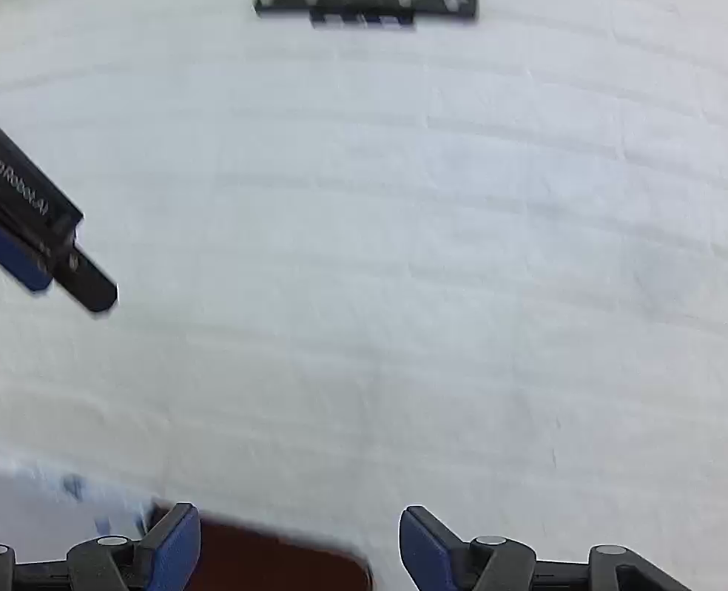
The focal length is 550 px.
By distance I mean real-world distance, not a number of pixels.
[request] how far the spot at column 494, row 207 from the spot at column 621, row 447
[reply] 23.0 cm
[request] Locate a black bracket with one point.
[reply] column 365, row 3
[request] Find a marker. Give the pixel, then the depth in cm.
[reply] no marker visible
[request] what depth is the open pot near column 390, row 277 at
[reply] no open pot visible
